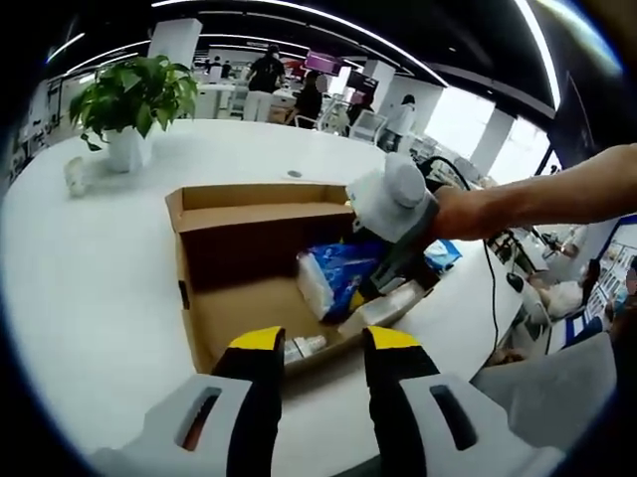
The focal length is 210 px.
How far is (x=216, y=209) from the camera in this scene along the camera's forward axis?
1.015 ft

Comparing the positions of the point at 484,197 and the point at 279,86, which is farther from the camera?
the point at 279,86

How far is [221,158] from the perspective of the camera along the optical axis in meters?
0.503

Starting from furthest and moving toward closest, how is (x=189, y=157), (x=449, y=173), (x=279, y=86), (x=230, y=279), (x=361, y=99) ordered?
(x=449, y=173) > (x=361, y=99) > (x=279, y=86) > (x=189, y=157) > (x=230, y=279)

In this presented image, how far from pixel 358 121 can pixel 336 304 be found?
302.8 centimetres

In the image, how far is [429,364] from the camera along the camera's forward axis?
0.070m

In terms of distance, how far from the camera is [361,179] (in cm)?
19.7

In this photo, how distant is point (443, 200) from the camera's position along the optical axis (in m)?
0.190

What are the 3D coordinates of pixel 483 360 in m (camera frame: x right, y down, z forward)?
(0.291, 0.229, 0.258)

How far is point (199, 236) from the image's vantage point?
0.194 m

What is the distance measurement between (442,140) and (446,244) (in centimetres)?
536.5

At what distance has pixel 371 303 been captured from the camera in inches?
8.76

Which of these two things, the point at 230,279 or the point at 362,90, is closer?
the point at 230,279

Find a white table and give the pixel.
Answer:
[80,288]

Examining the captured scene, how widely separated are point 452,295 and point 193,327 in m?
0.442

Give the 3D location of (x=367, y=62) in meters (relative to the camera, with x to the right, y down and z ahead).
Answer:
(1.302, -5.544, 4.848)

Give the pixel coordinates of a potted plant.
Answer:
(134, 99)

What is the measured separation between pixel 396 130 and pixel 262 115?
2.395 meters

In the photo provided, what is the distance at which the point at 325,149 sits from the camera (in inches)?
31.83
